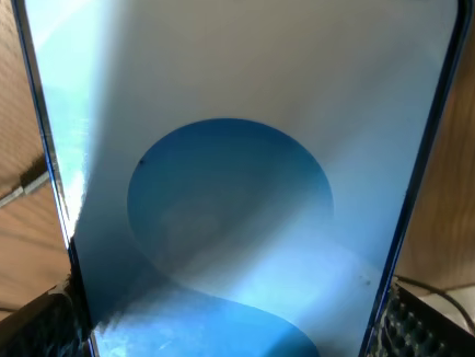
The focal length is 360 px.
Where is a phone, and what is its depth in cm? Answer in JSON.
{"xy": [240, 94], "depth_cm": 6.7}
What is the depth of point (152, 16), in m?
0.062
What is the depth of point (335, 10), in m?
0.061
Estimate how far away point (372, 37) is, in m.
0.062
